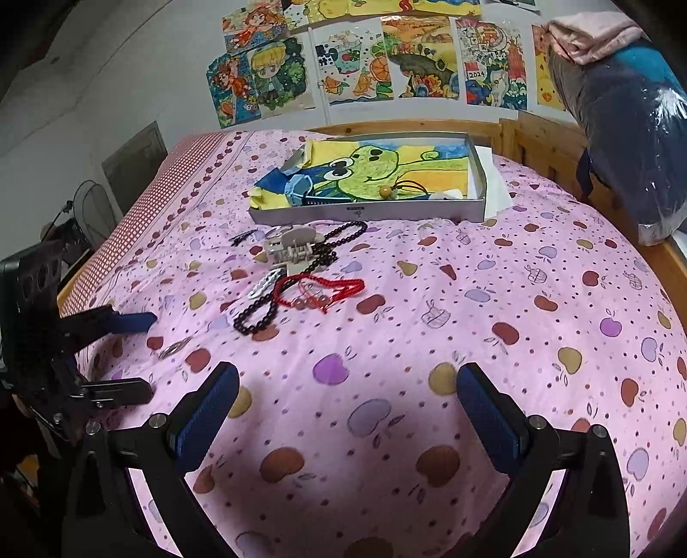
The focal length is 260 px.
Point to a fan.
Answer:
[92,210]

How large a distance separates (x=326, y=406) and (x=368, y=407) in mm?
20

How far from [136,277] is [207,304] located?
0.608 ft

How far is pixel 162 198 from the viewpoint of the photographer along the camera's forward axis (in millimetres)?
428

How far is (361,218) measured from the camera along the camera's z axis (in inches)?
13.28

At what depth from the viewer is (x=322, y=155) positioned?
1.649ft

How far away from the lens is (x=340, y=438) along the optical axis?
0.106 meters

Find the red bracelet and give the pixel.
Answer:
(322, 292)

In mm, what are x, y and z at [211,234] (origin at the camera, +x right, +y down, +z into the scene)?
(-207, -86, 366)

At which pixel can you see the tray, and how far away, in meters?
(369, 213), 0.327 meters

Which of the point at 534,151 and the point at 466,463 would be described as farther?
the point at 534,151

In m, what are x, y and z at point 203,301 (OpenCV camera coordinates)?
(-0.125, 0.010, 0.210)

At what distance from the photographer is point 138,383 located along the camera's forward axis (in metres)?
0.118

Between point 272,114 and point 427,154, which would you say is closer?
point 427,154

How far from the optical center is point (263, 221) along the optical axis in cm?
39.8

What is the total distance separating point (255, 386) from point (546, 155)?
0.823 m

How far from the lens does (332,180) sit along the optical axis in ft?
1.451

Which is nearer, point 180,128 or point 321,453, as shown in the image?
point 321,453

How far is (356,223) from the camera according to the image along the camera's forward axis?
0.328 m

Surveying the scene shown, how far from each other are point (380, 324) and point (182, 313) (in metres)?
0.171
